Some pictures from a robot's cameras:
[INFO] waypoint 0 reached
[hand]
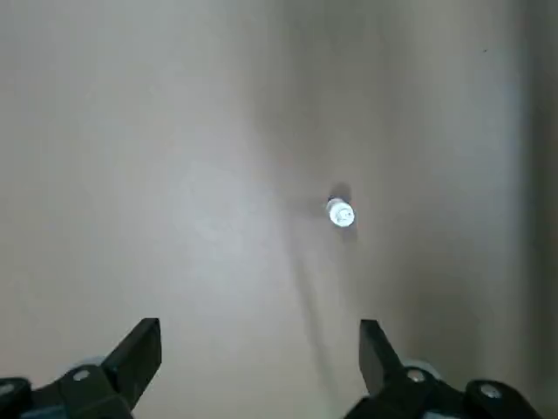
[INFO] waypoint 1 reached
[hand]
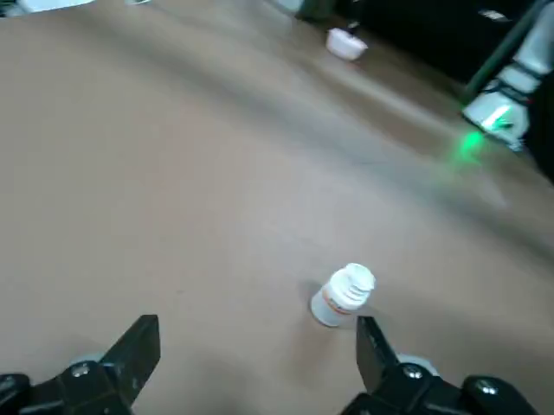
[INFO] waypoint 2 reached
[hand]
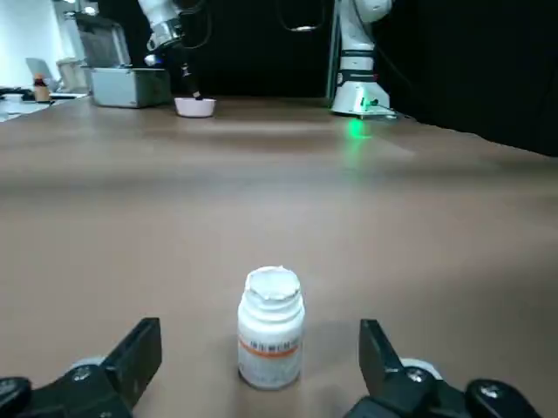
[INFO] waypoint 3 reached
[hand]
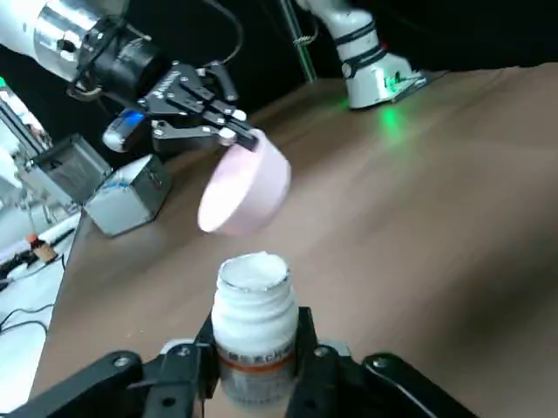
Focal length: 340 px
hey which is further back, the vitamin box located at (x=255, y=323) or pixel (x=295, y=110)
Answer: My answer is pixel (x=295, y=110).
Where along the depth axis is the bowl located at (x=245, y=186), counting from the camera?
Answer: Depth: 30.3 cm.
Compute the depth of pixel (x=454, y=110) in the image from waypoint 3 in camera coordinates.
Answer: Somewhere near 73.6 cm.
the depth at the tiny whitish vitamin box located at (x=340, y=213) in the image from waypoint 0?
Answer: It's about 48.0 cm away.
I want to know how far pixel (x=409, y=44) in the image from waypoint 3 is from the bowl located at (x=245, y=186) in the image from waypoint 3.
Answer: It's about 90.2 cm.
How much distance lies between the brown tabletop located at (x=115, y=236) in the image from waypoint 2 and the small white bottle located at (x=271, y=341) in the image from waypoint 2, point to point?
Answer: 21.8 cm
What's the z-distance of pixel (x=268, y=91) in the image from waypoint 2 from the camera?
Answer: 176.3 cm, roughly.
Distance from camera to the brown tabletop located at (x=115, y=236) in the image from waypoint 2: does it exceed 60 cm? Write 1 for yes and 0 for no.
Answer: 0
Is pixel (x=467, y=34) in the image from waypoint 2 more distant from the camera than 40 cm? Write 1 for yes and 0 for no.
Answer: 1
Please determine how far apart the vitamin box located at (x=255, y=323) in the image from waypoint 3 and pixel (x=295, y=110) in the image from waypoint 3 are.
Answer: They're about 123.7 cm apart.
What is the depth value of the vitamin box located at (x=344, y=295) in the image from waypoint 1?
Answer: 26.9 cm from the camera.
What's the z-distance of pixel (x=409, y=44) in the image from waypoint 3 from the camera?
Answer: The depth is 96.5 cm.
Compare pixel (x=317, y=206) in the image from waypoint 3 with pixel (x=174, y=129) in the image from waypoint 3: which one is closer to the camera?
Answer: It looks like pixel (x=174, y=129) in the image from waypoint 3 is nearer.
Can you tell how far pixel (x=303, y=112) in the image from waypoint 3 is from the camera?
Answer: The camera is 120.5 cm from pixel (x=303, y=112) in the image from waypoint 3.
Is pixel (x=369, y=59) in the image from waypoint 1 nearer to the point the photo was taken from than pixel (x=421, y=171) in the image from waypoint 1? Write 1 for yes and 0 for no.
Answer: 0
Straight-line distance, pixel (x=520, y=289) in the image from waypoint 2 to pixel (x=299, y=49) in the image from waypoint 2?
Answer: About 170.3 cm apart.
